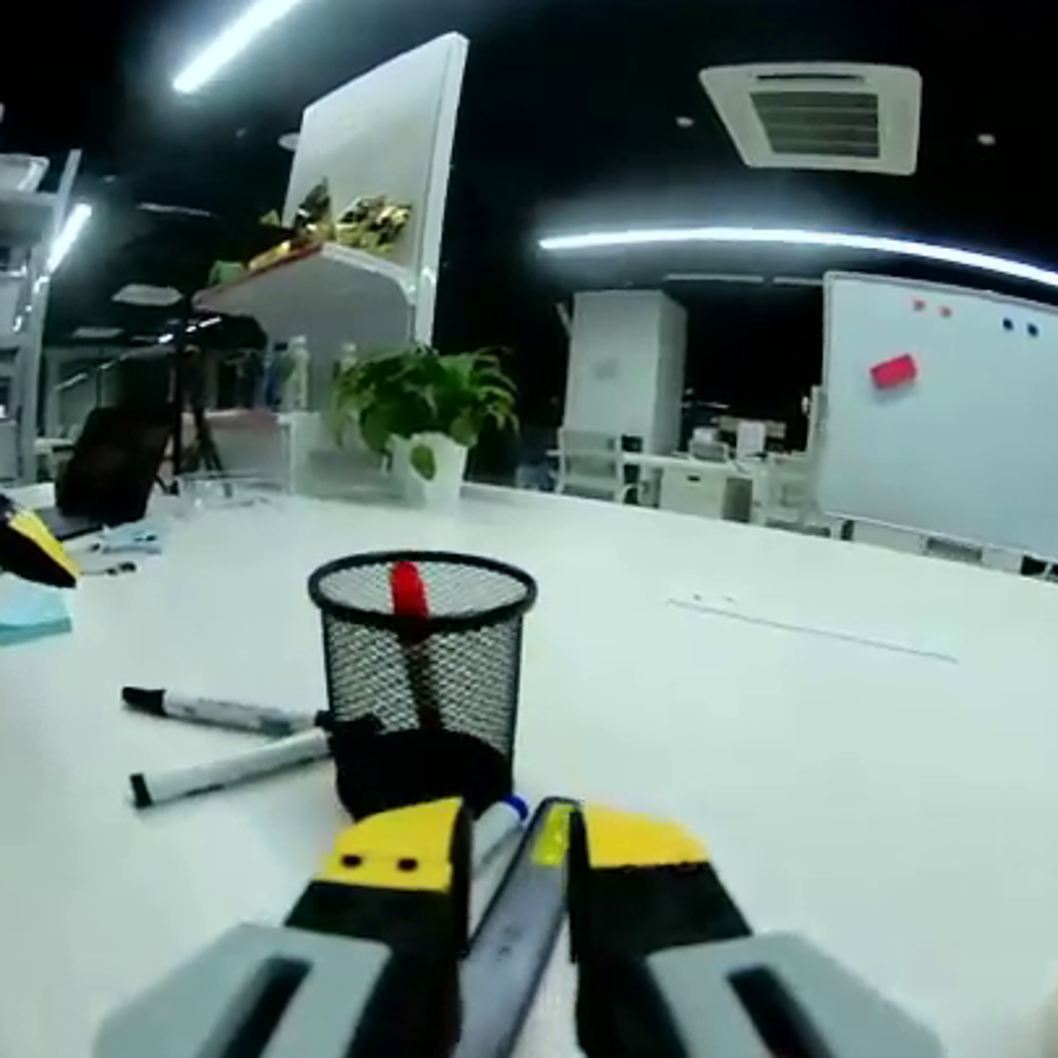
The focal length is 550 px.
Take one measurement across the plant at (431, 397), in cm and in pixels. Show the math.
Real size ≈ 35.6 cm
Endpoints: (335, 409), (512, 388)
Size in the image = √((512 − 335)² + (409 − 388)²) = 178 px
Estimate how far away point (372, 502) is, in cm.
100.3
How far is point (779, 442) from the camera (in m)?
5.278
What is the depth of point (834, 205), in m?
2.770
